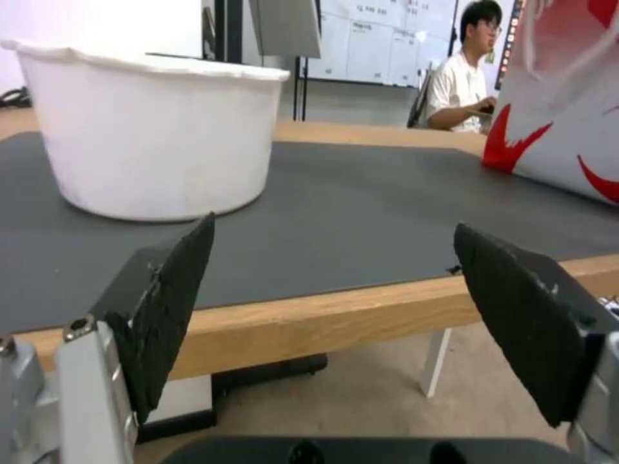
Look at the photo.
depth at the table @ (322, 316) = 19.9 centimeters.
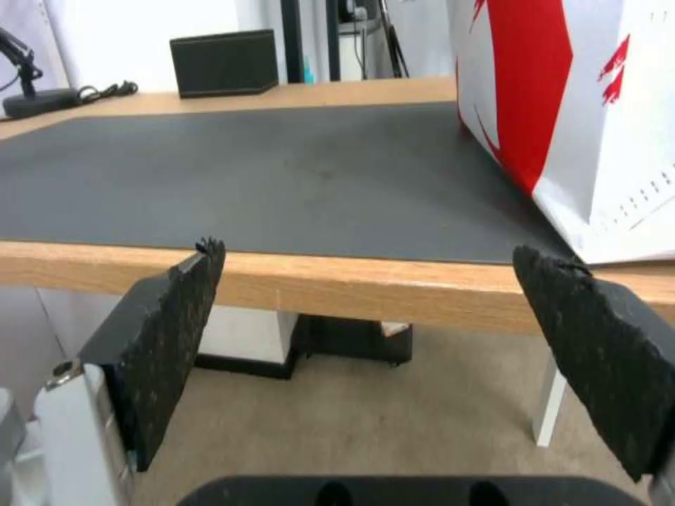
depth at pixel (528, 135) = 22.0 centimeters.
